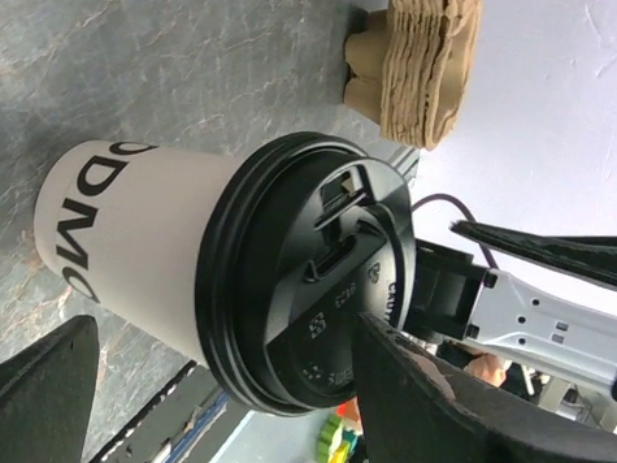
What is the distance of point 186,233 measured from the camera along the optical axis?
16.4 cm

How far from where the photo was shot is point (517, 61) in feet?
2.41

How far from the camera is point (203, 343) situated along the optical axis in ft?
0.49

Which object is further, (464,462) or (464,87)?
(464,87)

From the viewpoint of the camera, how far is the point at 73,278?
0.20 metres

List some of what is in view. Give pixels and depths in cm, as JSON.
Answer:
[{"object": "takeout coffee", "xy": [137, 241], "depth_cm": 17.5}]

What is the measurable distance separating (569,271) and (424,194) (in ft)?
2.28

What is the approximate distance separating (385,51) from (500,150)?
413 millimetres

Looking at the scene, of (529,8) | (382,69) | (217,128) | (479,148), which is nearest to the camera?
(217,128)

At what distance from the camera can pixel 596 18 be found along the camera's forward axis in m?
0.69

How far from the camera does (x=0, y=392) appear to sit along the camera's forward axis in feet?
0.28

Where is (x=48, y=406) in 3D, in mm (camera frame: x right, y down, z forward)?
(-48, 33, 98)

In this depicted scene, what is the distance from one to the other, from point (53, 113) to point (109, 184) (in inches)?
1.51

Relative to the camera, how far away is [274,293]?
14.4 centimetres

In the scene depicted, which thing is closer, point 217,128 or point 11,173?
point 11,173

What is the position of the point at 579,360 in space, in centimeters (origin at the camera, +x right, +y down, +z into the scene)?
(21.4, 10.4, 47.6)

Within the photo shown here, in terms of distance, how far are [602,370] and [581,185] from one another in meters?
0.36

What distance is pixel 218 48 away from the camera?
0.29 meters
